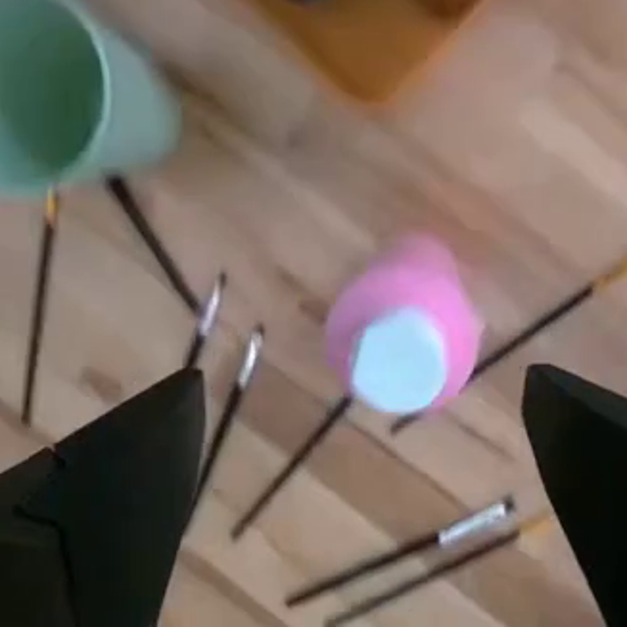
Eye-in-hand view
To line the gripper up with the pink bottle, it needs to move 1.3 cm to the right.
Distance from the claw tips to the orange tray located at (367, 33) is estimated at 24.9 cm.
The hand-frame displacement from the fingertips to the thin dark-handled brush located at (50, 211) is 16.6 cm to the left, 3.2 cm down and 25.3 cm forward.
